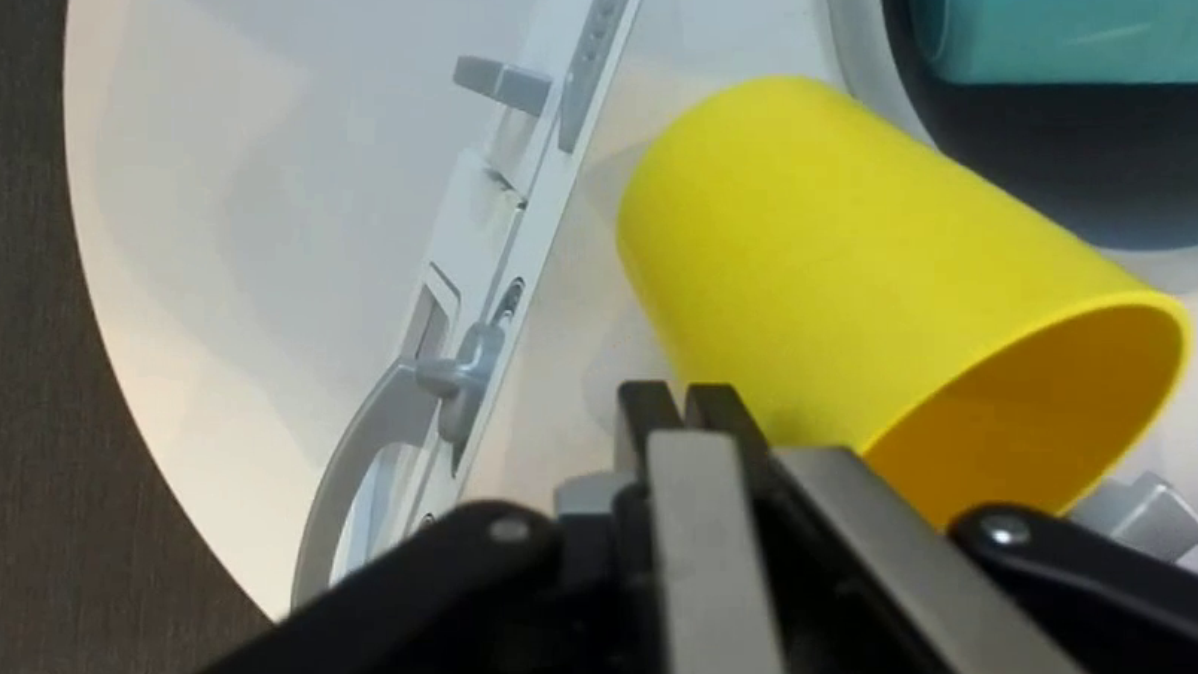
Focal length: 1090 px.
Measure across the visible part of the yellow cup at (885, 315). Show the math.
Actual size ≈ 9.8 cm
Endpoints: (639, 164), (1117, 458)
Apparent size = √((1117 - 639)² + (458 - 164)²) = 561 px
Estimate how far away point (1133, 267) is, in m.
0.256
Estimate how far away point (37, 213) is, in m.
1.350
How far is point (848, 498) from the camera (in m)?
0.125
